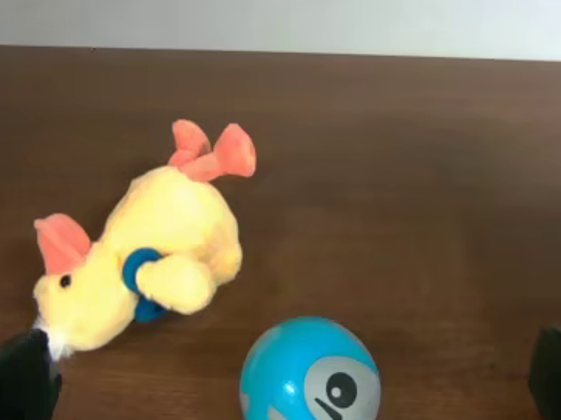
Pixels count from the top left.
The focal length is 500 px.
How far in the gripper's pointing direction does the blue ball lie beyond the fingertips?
2.4 inches.

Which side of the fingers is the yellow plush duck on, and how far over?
2.7 inches to the left.

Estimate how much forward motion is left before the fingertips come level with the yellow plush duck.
5.7 inches.

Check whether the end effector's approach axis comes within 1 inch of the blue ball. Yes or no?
No.

